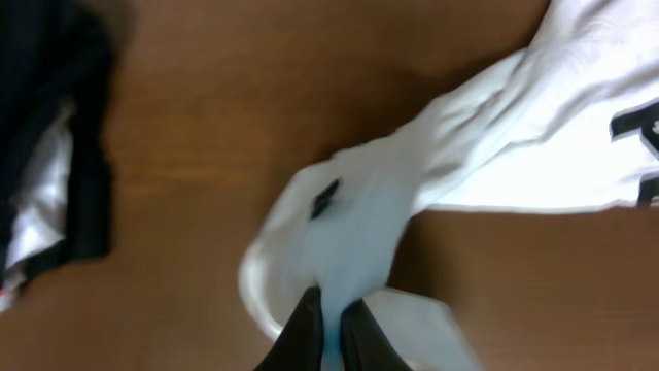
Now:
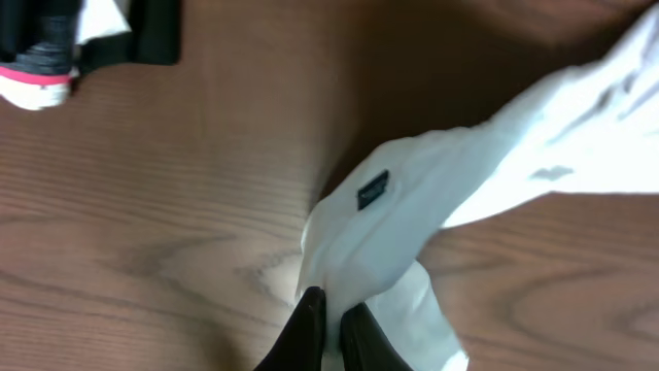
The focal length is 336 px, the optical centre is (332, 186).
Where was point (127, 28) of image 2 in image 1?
[62, 237]
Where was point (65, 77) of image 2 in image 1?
[1, 291]
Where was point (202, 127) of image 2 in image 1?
[134, 304]
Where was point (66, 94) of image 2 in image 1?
[13, 299]
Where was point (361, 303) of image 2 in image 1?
on the gripper
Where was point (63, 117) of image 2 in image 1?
[11, 319]
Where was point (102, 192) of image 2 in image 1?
out of view
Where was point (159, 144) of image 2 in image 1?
[96, 328]
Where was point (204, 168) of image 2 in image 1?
[138, 343]
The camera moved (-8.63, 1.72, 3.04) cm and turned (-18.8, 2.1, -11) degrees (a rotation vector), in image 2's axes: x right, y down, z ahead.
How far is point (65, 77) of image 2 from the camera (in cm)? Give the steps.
In image 1: (1, 291)
Lens distortion: small
With the camera's turn undone = (1, 291) rotated by (18.8, -2.1, 11) degrees = (-22, 113)
Disparity in x = -22 - 65 = -87 px
Pixels from centre = -22 - 332 = -354 px
Depth = (focal length · move right - pixels from centre · move ahead) / disparity = (336 · (-8.63) - (-354) · 3.04) / (-87) = (-2899.68 - (-1076.16)) / (-87) = -1823.52 / (-87) = 21.0 cm
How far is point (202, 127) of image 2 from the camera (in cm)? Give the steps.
In image 1: (134, 304)
Lens distortion: small
With the camera's turn undone = (134, 304) rotated by (18.8, -2.1, 11) degrees = (117, 152)
Disparity in x = 117 - 202 = -85 px
Pixels from centre = 117 - 332 = -215 px
Depth = (focal length · move right - pixels from centre · move ahead) / disparity = (336 · (-8.63) - (-215) · 3.04) / (-85) = (-2899.68 - (-653.6)) / (-85) = -2246.08 / (-85) = 26.4 cm
